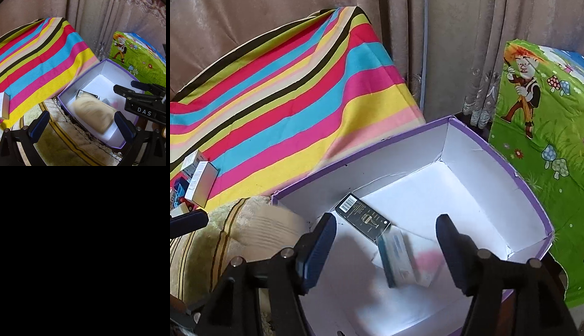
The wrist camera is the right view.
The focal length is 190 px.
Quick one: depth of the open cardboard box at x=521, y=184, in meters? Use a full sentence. Seen from the camera, the open cardboard box at x=521, y=184 lies at a depth of 0.191 meters.
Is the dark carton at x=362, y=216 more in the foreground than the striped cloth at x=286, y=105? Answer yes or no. yes
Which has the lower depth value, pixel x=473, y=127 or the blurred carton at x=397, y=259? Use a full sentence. Checking pixel x=473, y=127 against the blurred carton at x=397, y=259, the one with less depth is the blurred carton at x=397, y=259.
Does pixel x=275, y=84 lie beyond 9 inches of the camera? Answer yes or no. yes
